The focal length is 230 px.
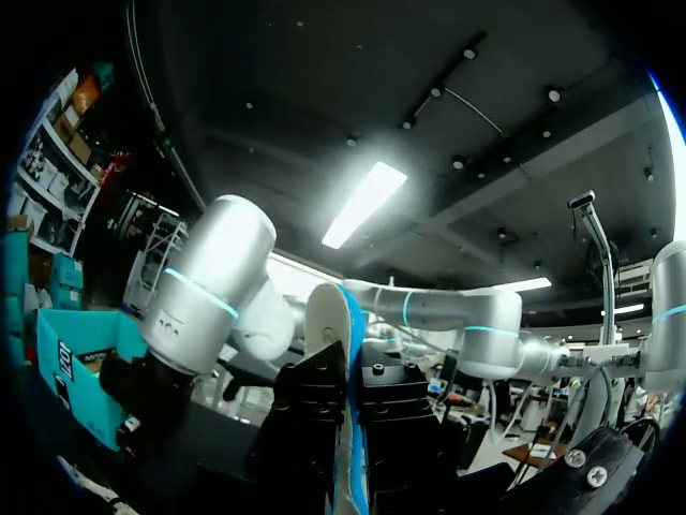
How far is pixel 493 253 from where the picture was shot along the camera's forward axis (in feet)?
10.01

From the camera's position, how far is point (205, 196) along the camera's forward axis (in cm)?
371.5

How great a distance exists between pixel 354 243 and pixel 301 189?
4.699ft

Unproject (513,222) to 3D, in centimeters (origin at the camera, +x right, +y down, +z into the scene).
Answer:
(209.5, -52.4, 230.1)

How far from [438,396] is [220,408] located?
1935 millimetres

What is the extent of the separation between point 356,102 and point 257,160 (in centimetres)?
167.8

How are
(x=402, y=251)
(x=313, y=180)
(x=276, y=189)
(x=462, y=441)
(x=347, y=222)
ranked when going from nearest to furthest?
1. (x=462, y=441)
2. (x=347, y=222)
3. (x=313, y=180)
4. (x=276, y=189)
5. (x=402, y=251)

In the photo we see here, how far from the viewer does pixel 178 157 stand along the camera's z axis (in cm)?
244.5

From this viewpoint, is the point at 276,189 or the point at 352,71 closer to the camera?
the point at 352,71

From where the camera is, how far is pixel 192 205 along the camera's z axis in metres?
3.79

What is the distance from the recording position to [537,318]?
3559 mm

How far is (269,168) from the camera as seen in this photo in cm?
282.4

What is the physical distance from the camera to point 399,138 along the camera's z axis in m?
1.92

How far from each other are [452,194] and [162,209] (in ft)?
16.35

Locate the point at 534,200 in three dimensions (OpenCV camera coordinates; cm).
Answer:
(206.3, -71.1, 182.9)

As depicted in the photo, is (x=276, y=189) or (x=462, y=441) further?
(x=276, y=189)

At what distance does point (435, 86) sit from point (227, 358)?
244.4 cm

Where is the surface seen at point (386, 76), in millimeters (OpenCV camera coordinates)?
(295, -1490, 1333)

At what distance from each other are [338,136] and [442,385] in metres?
2.75

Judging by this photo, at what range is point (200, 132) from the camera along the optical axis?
227.0cm

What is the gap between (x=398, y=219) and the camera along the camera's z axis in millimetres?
3111

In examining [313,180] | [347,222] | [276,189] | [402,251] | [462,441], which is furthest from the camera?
[402,251]

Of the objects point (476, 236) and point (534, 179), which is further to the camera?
point (476, 236)
